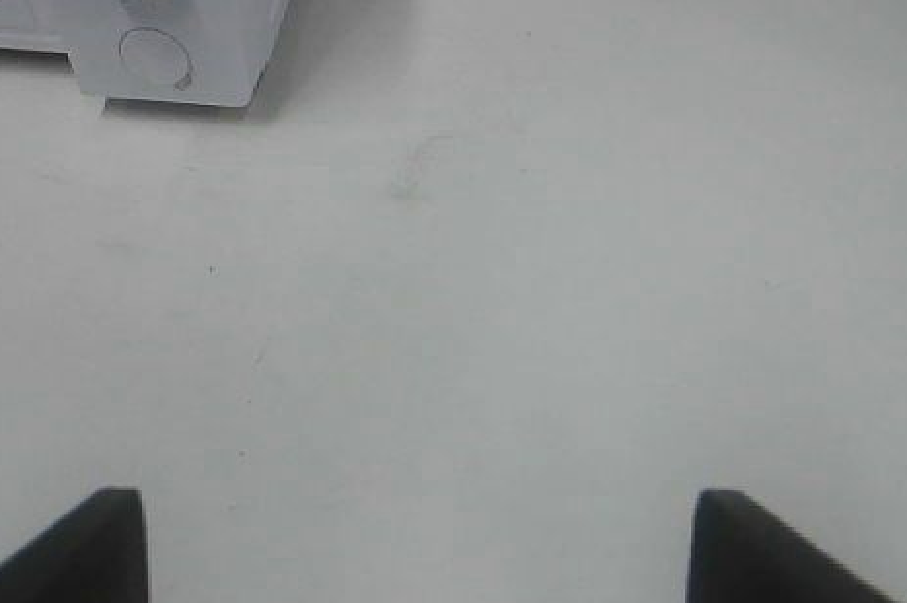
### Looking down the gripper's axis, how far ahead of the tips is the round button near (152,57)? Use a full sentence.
In the gripper's forward direction, the gap from the tips to the round button near (152,57) measures 41.3 centimetres.

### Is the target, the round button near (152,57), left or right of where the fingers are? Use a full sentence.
In this image, the round button near (152,57) sits on the gripper's left.

